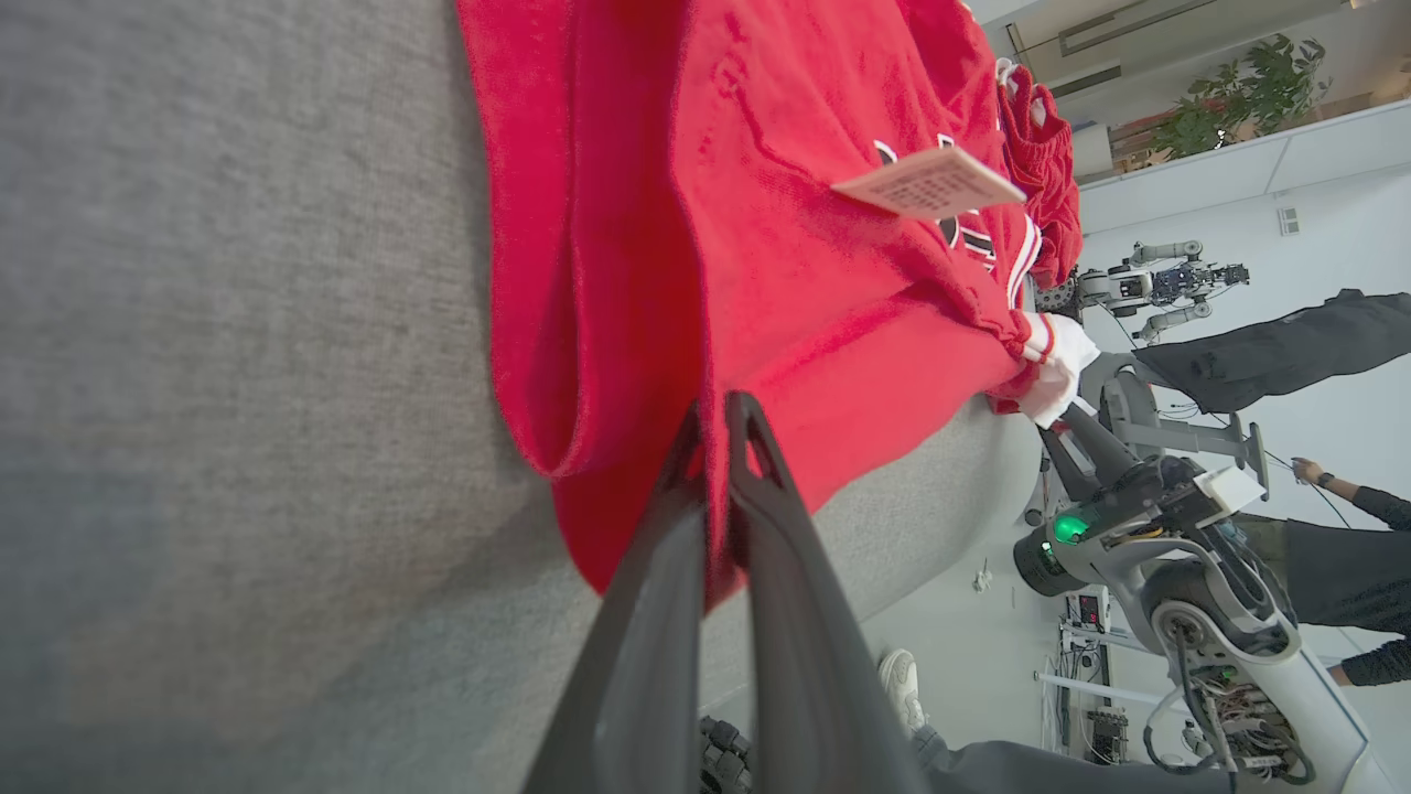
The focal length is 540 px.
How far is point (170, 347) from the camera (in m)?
0.06
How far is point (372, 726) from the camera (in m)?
0.08
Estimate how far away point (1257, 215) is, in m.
2.62
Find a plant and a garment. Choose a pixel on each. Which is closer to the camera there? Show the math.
Plant: pixel (1257, 92), depth ≈ 313.0 cm
Garment: pixel (1221, 371), depth ≈ 146.3 cm
Comparison: 146.3 < 313.0
Closer to the camera: garment
